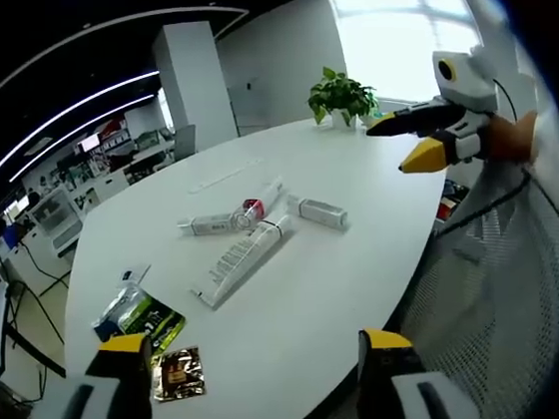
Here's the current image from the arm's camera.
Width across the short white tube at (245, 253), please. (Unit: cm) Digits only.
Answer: 4.1
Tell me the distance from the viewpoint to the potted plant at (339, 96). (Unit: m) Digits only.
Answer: 0.801
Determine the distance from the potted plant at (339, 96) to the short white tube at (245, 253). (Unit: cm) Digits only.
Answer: 97.9
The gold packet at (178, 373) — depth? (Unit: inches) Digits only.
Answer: 7.5
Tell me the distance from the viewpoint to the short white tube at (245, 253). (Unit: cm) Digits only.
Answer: 29.8
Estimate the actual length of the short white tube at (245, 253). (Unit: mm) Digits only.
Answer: 156
